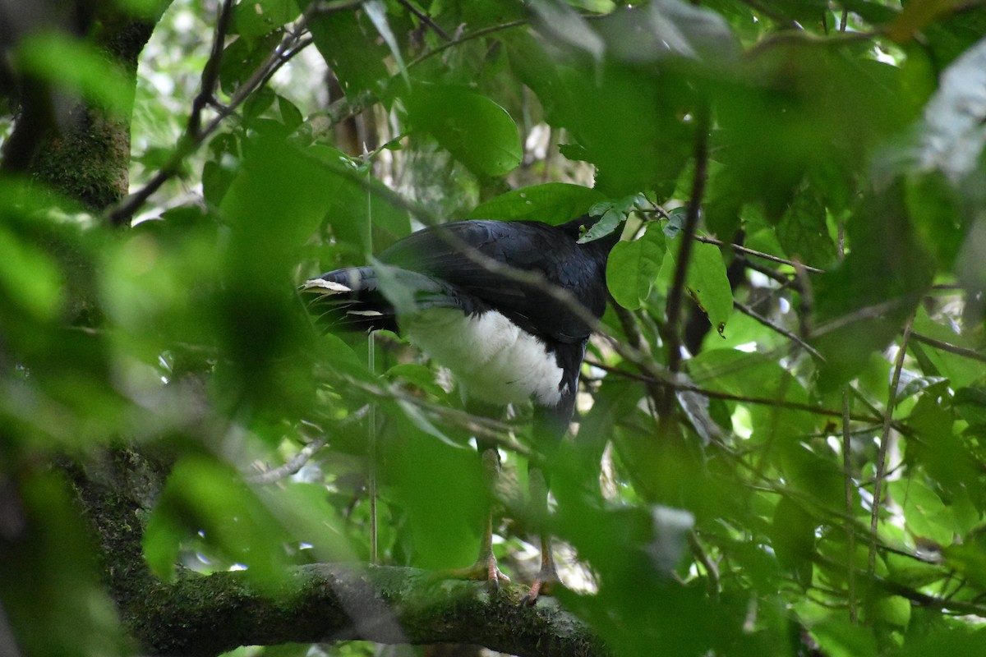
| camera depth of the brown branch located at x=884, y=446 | 5.4 feet |
